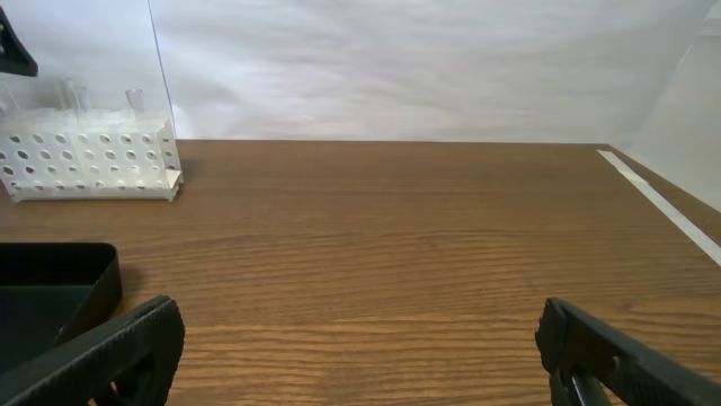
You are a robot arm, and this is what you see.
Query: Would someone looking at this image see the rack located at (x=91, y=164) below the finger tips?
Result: No.
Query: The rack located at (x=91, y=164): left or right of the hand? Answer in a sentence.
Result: To line up with the rack located at (x=91, y=164), the gripper must shift left.
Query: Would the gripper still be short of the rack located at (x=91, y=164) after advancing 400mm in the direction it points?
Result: No.
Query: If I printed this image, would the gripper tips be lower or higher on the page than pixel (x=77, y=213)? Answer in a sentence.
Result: The gripper tips are lower in the image.
